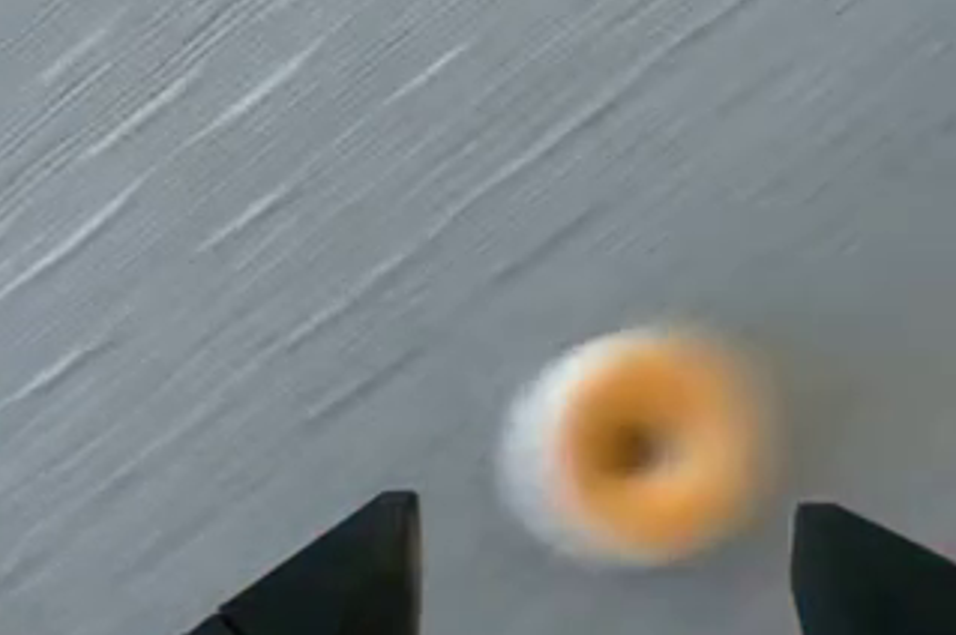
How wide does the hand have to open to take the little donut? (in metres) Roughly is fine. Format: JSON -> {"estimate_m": 0.07}
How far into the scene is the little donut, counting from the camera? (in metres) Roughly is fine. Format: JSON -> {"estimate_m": 0.24}
